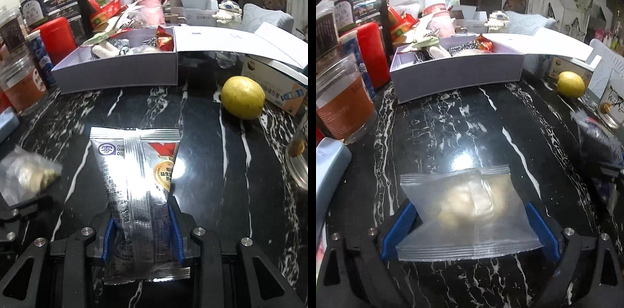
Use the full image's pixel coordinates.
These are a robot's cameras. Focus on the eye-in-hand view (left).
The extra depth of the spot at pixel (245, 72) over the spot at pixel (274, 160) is 62mm.
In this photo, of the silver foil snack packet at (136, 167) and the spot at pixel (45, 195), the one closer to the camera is the silver foil snack packet at (136, 167).
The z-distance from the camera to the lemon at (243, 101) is 158mm.
